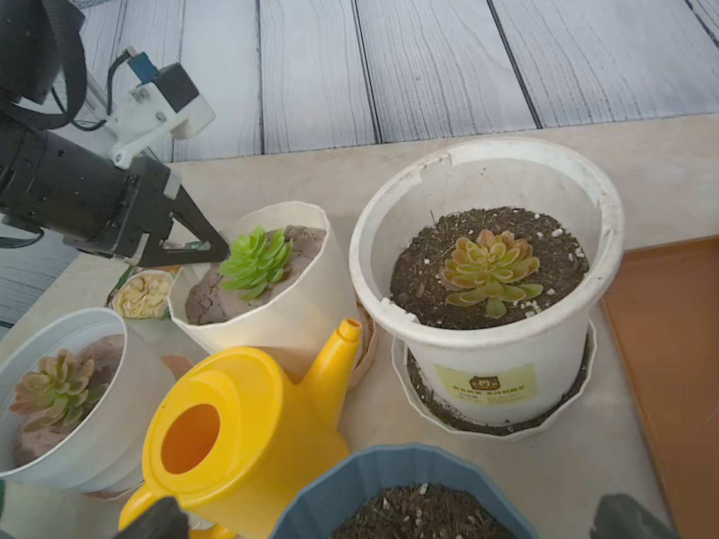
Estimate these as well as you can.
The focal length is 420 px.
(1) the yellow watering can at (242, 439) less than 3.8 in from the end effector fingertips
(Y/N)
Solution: N
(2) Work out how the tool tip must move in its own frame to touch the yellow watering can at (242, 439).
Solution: Move 0.089 m to the left, 0.105 m down and 0.111 m forward.
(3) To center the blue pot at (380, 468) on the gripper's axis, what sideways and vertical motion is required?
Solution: To center the blue pot at (380, 468) on the tool axis, the gripper moves 0.009 m to the left and 0.099 m down.
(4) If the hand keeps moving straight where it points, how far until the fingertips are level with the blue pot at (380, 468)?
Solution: The blue pot at (380, 468): 0.089 m.
